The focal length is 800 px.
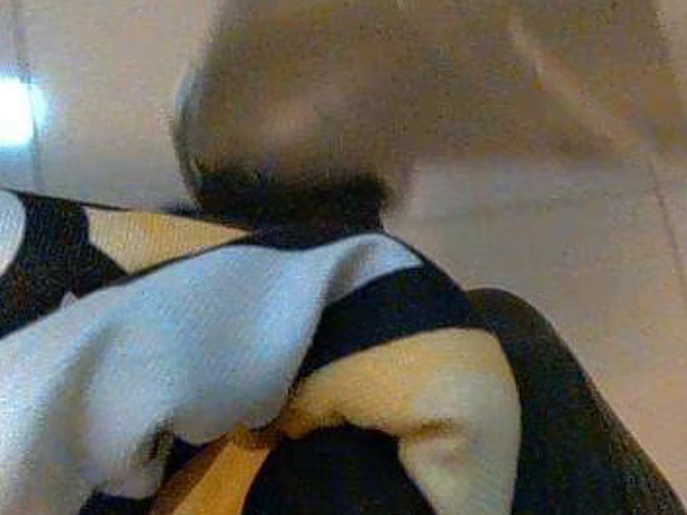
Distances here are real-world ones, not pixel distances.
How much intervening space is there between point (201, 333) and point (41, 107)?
615mm

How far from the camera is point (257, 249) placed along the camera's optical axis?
0.07 metres

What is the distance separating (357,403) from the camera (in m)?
0.07

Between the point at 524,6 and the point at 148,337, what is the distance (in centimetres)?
11.2

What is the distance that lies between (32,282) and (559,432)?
0.05m

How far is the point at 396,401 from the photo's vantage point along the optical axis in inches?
2.51

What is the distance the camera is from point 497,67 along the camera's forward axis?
0.17 metres

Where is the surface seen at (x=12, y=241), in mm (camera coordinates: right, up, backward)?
(-30, 1, -72)

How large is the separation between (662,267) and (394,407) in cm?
70.9

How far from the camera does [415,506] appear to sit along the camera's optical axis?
0.06 m

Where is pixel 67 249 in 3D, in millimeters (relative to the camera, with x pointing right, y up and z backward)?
(-25, 1, -73)

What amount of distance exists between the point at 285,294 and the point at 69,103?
0.61m

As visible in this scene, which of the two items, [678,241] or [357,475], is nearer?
[357,475]

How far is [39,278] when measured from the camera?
72 millimetres

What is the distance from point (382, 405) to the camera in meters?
0.06

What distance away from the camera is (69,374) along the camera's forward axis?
0.06 metres

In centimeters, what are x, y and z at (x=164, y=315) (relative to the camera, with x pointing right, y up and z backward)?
(-1.4, -0.5, -6.4)

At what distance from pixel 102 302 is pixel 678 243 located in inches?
28.73

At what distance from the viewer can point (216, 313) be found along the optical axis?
64 mm
